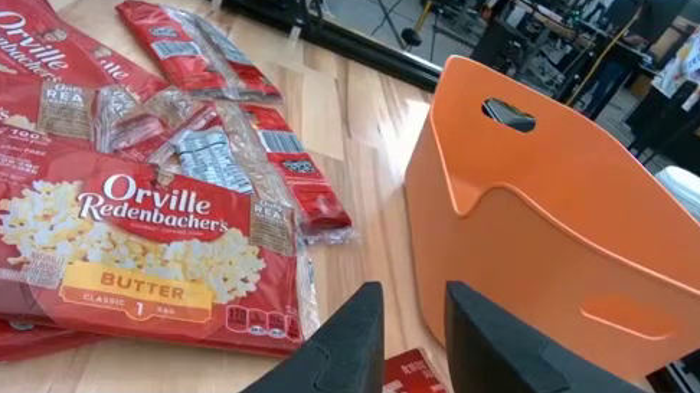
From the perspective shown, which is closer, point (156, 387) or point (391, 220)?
point (156, 387)

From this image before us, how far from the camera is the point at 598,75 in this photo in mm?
4386

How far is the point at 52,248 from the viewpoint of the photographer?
19.4 centimetres

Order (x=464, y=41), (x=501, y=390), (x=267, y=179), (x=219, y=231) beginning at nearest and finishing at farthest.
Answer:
(x=501, y=390), (x=219, y=231), (x=267, y=179), (x=464, y=41)

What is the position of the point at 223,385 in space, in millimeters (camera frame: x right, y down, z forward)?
(-57, 85, 209)

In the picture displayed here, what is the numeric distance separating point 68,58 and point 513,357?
1.119ft

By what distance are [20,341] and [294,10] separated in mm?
569

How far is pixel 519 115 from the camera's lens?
1.495 feet

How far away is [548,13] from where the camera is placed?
14.166 ft

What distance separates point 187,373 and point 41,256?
0.077 metres

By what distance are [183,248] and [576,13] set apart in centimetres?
483.9

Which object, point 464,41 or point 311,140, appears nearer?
point 311,140

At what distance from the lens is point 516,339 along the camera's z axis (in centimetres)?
7.3

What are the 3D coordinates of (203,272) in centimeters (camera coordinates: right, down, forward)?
(-6.9, 3.6, 22.3)

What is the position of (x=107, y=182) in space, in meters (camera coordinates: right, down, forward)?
(-0.112, -0.006, 0.222)

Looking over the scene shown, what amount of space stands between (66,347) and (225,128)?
0.669ft

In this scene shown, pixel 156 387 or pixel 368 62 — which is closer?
pixel 156 387

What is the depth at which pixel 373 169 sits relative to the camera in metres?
0.446

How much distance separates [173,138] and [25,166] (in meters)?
0.122

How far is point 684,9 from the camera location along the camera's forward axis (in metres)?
3.894

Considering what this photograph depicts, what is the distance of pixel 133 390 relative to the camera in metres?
0.192

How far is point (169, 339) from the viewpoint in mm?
196

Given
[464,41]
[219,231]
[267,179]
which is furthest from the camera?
[464,41]
